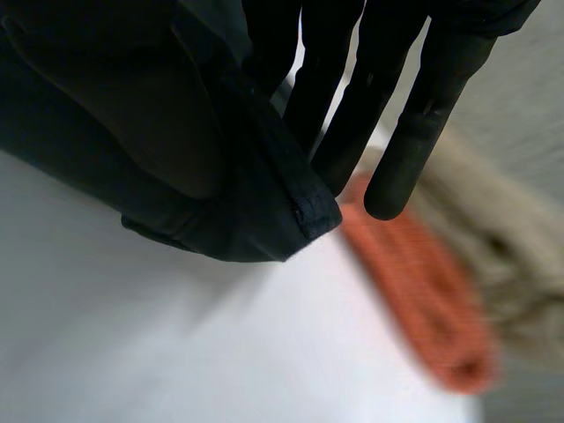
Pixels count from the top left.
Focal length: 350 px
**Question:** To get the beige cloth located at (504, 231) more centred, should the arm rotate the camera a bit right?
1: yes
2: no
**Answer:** 1

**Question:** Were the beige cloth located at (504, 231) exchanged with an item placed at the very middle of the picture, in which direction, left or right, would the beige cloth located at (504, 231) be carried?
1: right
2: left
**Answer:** 2

